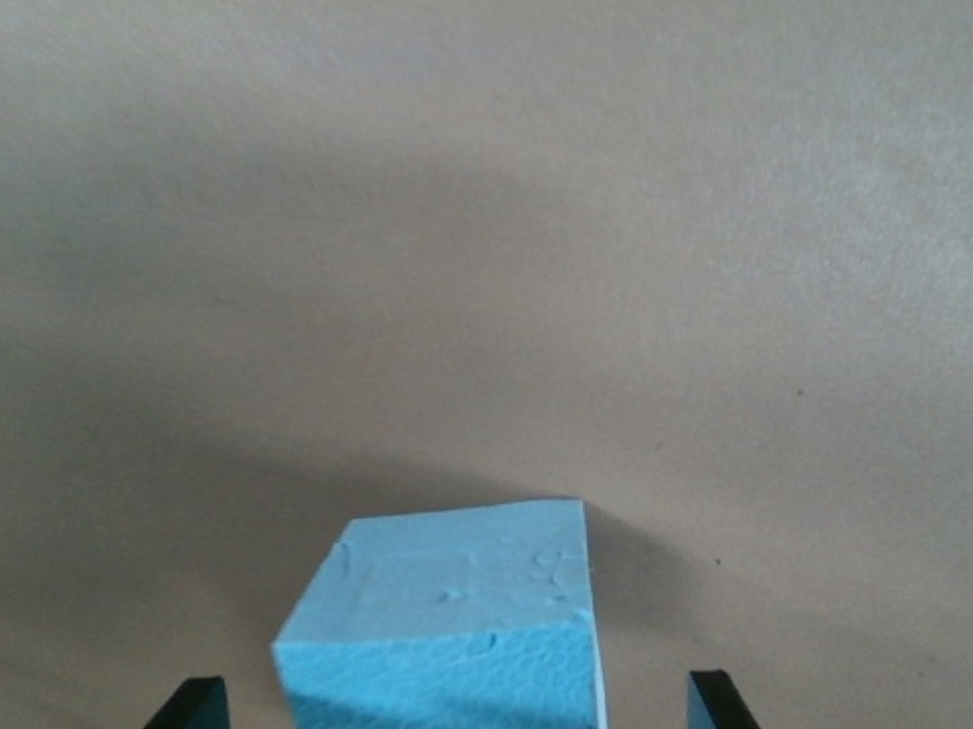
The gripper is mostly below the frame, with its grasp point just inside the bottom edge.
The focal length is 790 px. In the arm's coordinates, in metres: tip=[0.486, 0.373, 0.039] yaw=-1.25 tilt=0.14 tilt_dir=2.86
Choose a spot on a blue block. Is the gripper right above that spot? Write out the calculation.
Blue block: at (460, 725)
Where the gripper would land: (461, 701)
Error right in the picture ~ 0.003 m
Error up in the picture ~ 0.008 m, ignoring height (the point only appears below the landing spot because of the viewpoint)
Picture right, in the arm's axes = (cos(yaw), sin(yaw)) = (cos(-1.25), sin(-1.25)) = (0.315, -0.949)
Picture up, in the arm's axes = (-sin(yaw), cos(yaw)) = (0.949, 0.315)
Move = error right * picture right + error up * picture up = 0.003 * (0.315, -0.949) + 0.008 * (0.949, 0.315) = (0.009, 0.000) m
Target = tip + move = (0.486, 0.373) + (0.009, 0.000) = (0.495, 0.373) m
Distance to move = sqrt(0.009**2 + 0.000**2) = 0.009 m
Lined up (within 0.02 m)? 0.009 < 0.02, so yes
